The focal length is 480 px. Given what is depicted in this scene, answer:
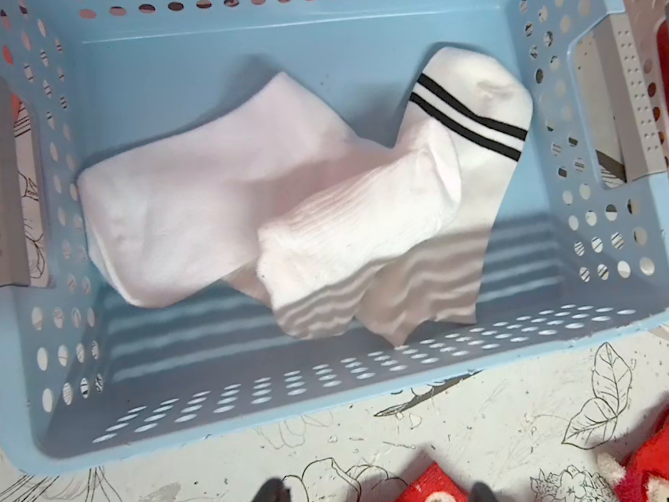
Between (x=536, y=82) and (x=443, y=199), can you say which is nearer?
(x=443, y=199)

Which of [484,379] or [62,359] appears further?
[484,379]

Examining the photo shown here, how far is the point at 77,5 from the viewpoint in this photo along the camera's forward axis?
0.836 ft

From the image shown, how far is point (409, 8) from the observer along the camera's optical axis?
299 millimetres

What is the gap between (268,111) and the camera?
0.864ft

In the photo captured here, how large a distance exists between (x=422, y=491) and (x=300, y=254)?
141 mm

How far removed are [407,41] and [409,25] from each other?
0.41 inches

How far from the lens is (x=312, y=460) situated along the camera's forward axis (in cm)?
26.9

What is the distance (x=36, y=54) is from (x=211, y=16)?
9.1 centimetres

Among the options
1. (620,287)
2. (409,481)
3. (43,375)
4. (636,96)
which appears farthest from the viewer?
(409,481)

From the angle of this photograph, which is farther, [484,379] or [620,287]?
[484,379]

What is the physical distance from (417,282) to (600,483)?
166mm

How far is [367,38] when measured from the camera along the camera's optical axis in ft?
0.978

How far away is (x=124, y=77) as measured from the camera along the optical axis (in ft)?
0.919

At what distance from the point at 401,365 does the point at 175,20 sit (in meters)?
0.216

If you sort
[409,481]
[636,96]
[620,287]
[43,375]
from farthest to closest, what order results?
[409,481] → [620,287] → [636,96] → [43,375]

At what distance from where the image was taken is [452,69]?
0.290m

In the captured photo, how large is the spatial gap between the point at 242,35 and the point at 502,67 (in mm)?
161

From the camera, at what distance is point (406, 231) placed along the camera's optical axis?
0.837 ft

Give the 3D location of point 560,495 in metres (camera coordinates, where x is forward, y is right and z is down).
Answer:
(0.282, 0.137, 0.138)

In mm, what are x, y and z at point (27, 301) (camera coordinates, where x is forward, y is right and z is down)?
(194, -114, 17)

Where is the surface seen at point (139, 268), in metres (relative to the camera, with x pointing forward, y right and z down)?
(0.253, -0.096, 0.008)

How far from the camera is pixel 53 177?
0.233m
